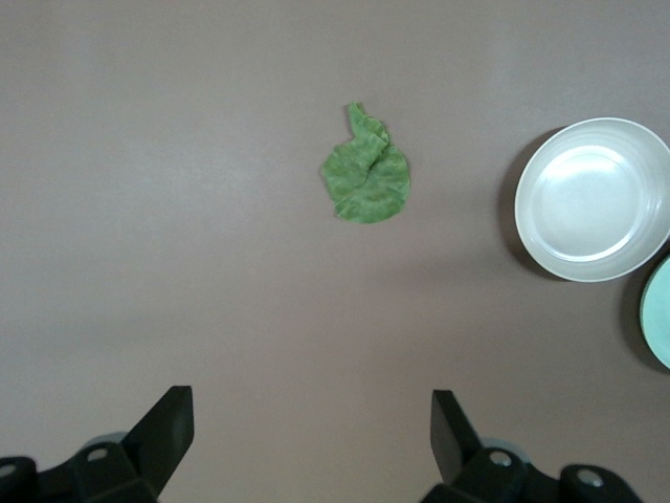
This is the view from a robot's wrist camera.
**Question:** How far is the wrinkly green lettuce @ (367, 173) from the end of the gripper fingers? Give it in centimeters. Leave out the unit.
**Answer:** 38.4

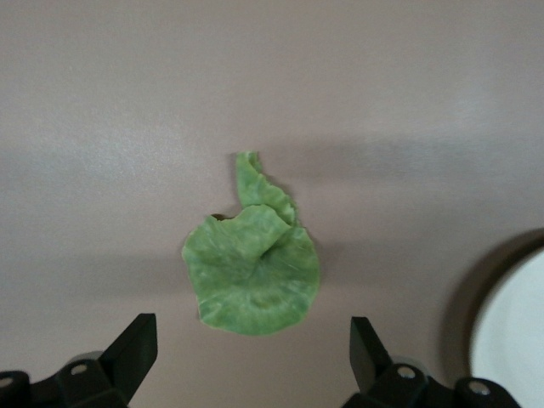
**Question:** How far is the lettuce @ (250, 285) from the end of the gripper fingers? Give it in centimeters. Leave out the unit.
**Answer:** 10.1

